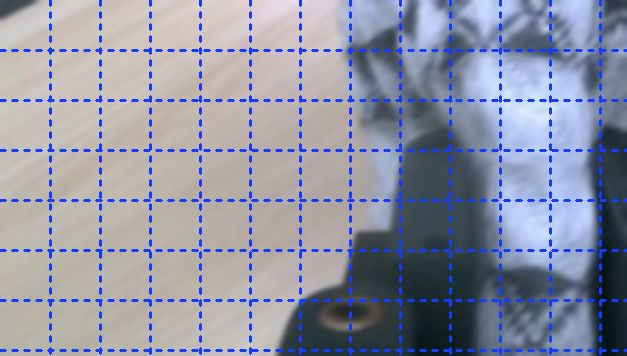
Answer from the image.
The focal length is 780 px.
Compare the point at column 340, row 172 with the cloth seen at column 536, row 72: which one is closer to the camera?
It's the cloth seen at column 536, row 72.
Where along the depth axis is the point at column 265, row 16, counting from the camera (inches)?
I'd estimate 15.7 in.
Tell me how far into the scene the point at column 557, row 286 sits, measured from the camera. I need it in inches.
Close to 3.1 in.
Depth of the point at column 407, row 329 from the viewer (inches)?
Close to 2.5 in.
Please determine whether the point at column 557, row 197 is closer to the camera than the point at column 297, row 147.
Yes.
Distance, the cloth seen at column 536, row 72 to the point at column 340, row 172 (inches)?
Best guess: 10.4 in.
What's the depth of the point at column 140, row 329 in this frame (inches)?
Around 13.1 in.
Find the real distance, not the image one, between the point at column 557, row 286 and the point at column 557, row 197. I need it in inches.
Around 0.4 in, point to point.
